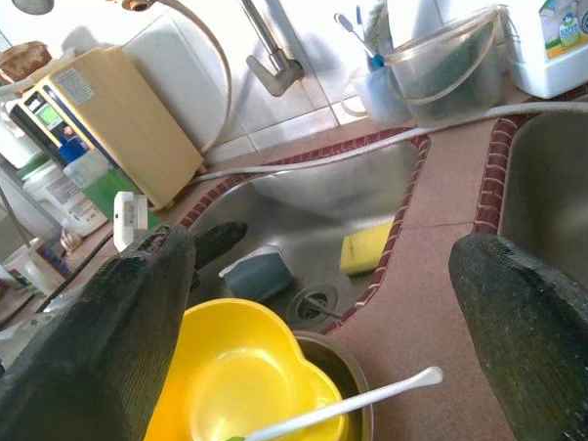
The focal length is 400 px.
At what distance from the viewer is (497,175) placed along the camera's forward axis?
1.140 ft

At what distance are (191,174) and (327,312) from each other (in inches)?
15.58

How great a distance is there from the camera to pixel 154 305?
72 millimetres

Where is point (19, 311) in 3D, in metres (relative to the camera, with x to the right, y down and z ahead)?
(-0.524, 0.173, 0.741)

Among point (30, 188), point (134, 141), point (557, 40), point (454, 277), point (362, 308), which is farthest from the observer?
point (30, 188)

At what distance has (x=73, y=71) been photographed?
62.5 cm

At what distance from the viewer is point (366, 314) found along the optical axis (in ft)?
0.97

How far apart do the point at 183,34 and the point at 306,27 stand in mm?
229

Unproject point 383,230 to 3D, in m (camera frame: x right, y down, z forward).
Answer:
(0.133, 0.015, 0.581)

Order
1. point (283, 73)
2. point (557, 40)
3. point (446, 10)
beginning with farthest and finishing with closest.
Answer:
point (283, 73) → point (446, 10) → point (557, 40)

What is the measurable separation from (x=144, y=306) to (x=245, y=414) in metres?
0.19

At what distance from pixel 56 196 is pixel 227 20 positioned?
0.57m

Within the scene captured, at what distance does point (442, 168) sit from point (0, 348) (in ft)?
1.32

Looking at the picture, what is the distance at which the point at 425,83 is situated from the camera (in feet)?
1.36

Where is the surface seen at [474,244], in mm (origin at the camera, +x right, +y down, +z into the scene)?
(42, 6, 92)

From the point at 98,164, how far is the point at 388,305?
1.638 feet

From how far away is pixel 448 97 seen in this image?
411 millimetres

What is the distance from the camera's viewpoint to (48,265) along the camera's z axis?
70.0cm

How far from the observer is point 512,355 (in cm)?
7.5

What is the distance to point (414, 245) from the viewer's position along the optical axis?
327 mm

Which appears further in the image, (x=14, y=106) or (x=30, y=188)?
(x=30, y=188)

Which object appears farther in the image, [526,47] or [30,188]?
[30,188]
